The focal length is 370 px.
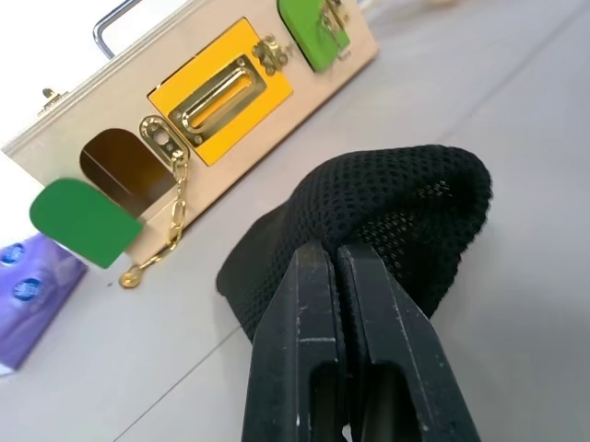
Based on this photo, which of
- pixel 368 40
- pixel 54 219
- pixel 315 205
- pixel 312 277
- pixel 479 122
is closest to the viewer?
pixel 312 277

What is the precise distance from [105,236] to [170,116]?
0.106 metres

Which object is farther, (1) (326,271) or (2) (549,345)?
(2) (549,345)

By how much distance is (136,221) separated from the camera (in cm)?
29.0

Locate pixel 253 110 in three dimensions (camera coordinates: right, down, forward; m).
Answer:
(-0.036, -0.097, 0.318)

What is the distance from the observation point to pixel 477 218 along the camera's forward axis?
120 millimetres

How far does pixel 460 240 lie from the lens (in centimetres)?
11.6

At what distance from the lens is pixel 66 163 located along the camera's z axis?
0.266 m

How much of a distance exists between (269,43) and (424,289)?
266mm

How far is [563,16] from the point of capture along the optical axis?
231 mm

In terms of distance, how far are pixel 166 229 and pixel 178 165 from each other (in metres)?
0.055

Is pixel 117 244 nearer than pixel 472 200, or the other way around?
pixel 472 200

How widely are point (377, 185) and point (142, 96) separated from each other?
24.1 cm

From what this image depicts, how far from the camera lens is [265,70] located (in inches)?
12.28

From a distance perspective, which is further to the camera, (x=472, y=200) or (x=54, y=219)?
(x=54, y=219)

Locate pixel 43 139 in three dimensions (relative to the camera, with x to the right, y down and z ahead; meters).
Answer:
(-0.179, -0.059, 0.257)

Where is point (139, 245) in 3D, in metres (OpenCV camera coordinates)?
(-0.130, 0.019, 0.304)

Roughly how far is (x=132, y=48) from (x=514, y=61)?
262 millimetres

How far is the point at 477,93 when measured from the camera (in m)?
0.226

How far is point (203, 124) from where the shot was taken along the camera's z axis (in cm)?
30.2

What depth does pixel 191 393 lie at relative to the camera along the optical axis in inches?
7.07

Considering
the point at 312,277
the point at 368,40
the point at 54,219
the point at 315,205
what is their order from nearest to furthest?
the point at 312,277 < the point at 315,205 < the point at 54,219 < the point at 368,40

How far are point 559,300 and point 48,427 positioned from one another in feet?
0.913
